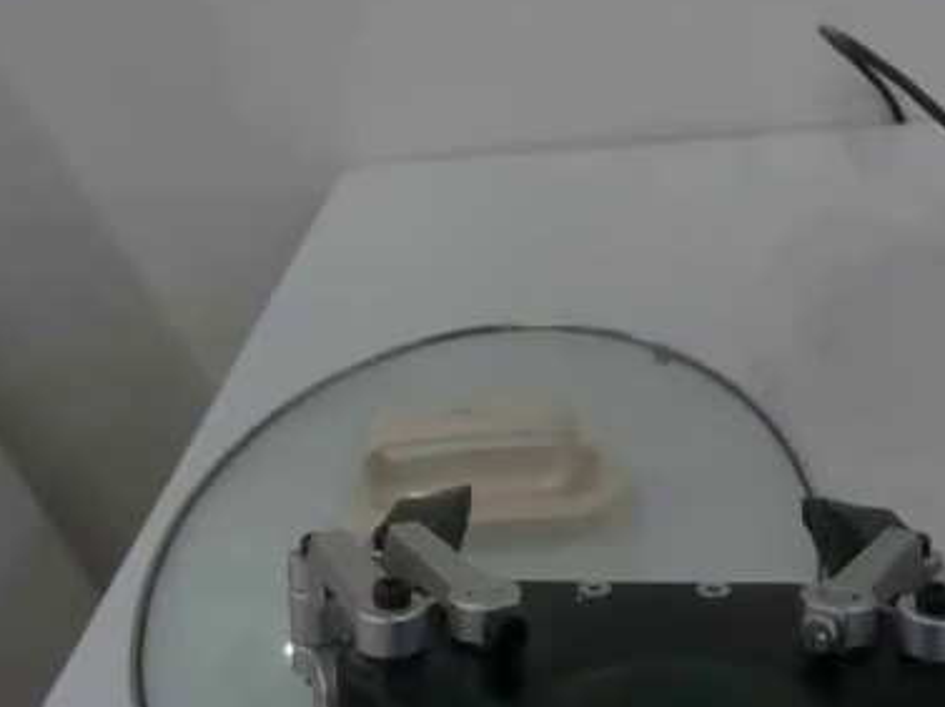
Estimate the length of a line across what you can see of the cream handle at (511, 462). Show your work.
Physical size ≈ 10.4 cm
Edge pixels: (360, 471), (613, 457)
Size in pixels = √((613 - 360)² + (471 - 457)²) = 253 px
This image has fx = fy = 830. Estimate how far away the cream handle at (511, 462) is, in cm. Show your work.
Depth = focal length × physical size / size in pixels = 830 × 10.4 / 253 = 34.1 cm
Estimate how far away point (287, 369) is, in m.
0.466
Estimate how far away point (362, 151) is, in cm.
66.3
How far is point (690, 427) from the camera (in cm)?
40.2
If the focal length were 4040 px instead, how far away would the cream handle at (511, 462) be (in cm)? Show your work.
Depth = focal length × physical size / size in pixels = 4040 × 10.4 / 253 = 166.1 cm
